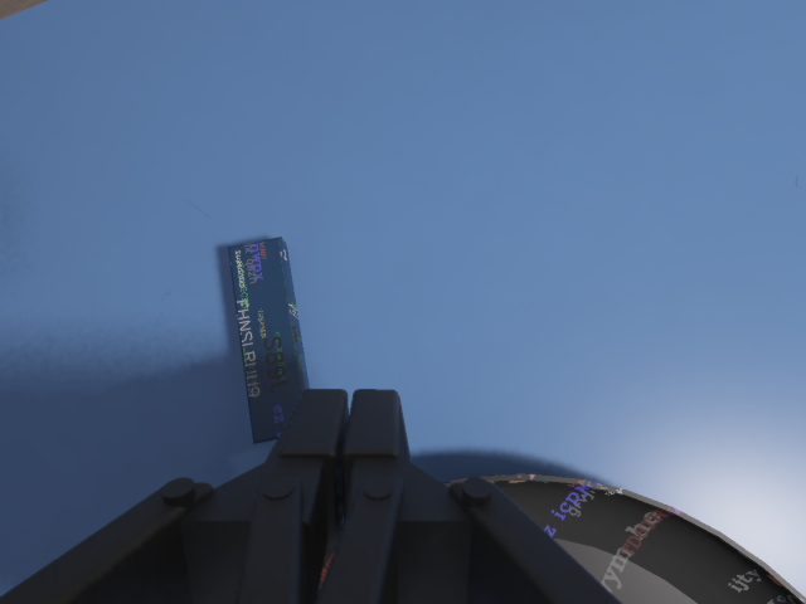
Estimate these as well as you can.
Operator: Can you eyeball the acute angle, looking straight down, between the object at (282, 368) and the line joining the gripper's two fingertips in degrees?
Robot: 78
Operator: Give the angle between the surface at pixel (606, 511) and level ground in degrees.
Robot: 27
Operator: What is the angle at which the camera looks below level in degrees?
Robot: 78
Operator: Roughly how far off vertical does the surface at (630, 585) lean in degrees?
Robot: 90
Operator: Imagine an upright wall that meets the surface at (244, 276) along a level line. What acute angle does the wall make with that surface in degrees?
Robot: 90
